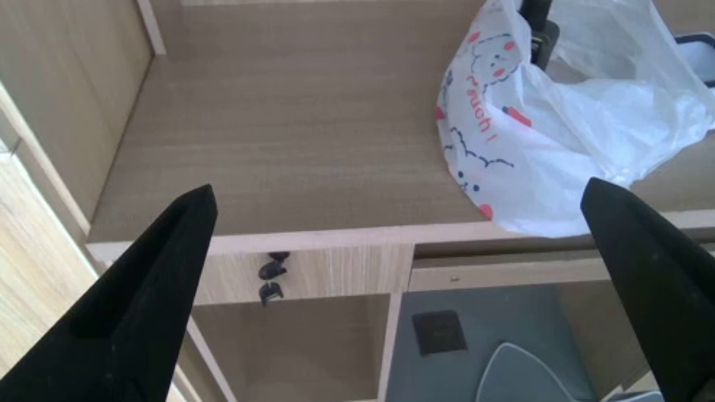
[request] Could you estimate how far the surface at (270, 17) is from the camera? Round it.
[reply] Roughly 72 cm.
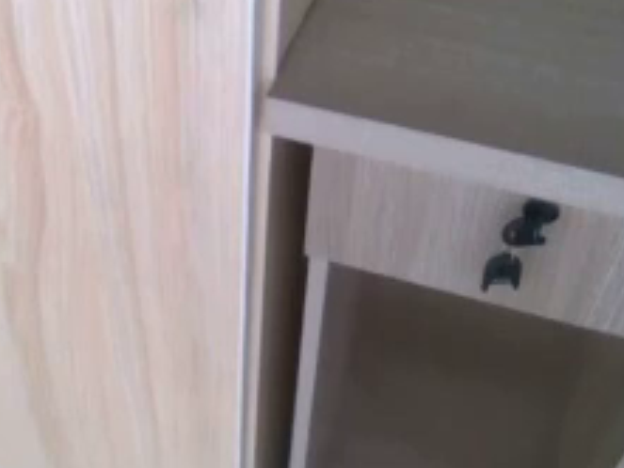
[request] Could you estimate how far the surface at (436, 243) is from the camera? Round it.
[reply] Roughly 62 cm.
